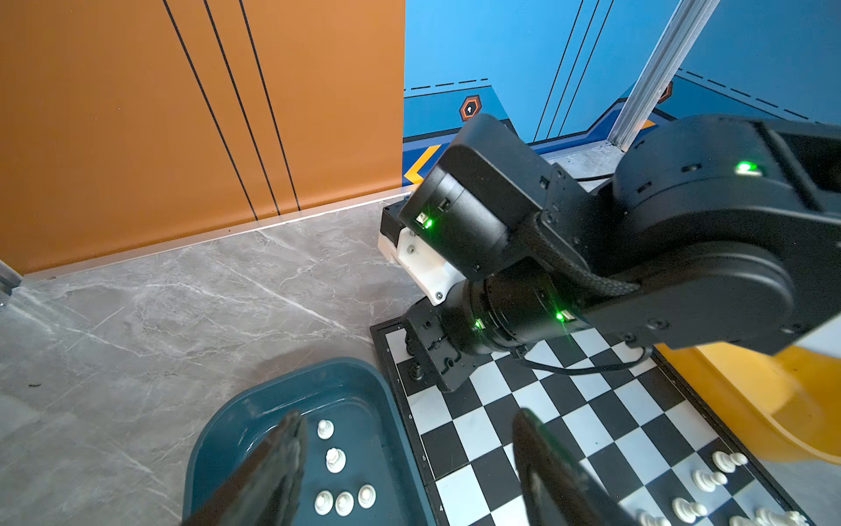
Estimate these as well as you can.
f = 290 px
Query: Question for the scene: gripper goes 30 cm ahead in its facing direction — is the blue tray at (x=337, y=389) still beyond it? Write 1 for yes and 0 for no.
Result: 0
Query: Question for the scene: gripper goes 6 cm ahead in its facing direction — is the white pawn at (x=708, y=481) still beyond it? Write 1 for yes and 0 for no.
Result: 1
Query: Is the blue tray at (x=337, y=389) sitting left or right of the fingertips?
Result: left
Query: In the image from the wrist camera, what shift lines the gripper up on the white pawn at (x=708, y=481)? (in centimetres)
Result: right 27.1 cm, down 20.0 cm
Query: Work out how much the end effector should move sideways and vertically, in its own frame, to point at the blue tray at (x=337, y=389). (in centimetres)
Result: left 7.4 cm, down 16.6 cm
